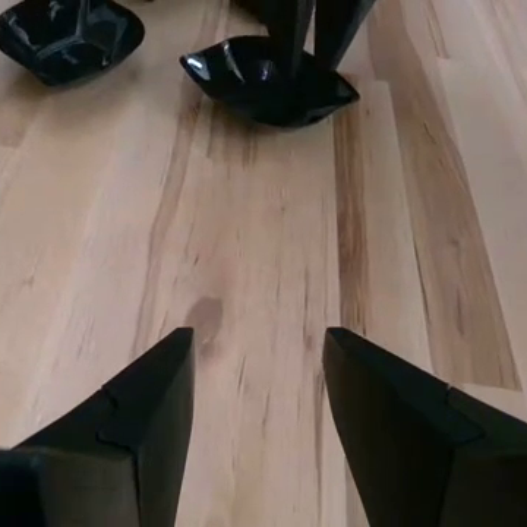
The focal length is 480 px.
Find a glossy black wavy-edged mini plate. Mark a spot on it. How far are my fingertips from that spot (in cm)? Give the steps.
Where the fingertips would meet: at (267, 345), depth ≈ 10.9 cm
Glossy black wavy-edged mini plate: at (281, 101), depth ≈ 29.4 cm
Ahead = object depth - fingertip depth = 29.4 - 10.9 = 18.5 cm
Right of the fingertips ≈ 2.7 cm
Down from the fingertips ≈ -12.0 cm
Distance = √(ahead² + right² + down²) = √(18.5² + 2.7² + (-12.0)²) = 22.2 cm
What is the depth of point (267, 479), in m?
0.186
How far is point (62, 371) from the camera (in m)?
0.198
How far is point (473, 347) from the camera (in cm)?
23.3
